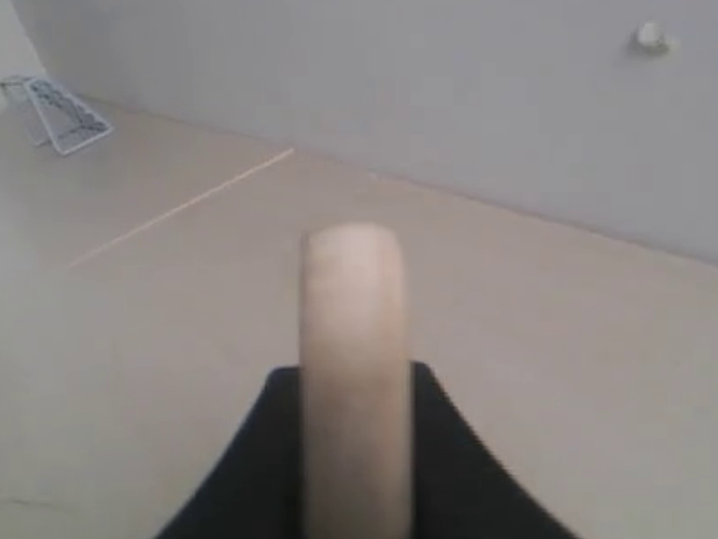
lens-to-surface at [446, 92] distance	60.6 centimeters
lens-to-surface at [539, 219] distance	58.4 centimeters
lens-to-surface at [190, 382] distance	55.5 centimeters
lens-to-surface at [568, 138] distance	52.0 centimeters
